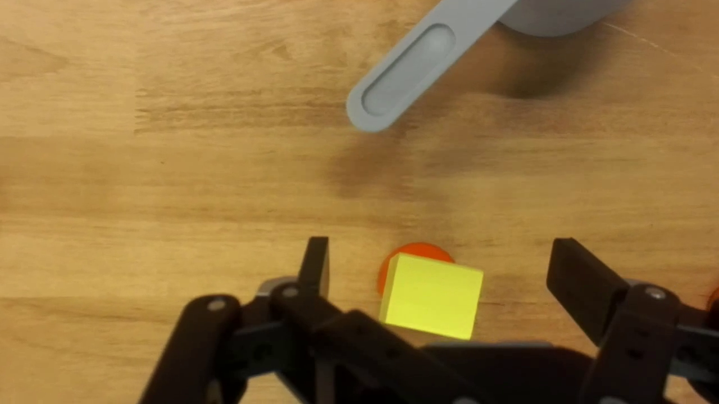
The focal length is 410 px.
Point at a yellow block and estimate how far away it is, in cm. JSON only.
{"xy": [430, 299], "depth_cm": 15.9}
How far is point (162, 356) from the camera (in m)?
0.090
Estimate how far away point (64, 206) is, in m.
0.196
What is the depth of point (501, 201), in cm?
20.1
